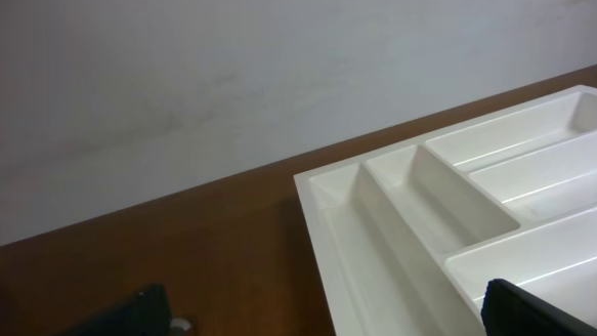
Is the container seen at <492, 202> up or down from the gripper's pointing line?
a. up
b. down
b
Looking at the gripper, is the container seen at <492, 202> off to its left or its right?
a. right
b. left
a
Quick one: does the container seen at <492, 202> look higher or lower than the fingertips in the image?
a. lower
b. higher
b
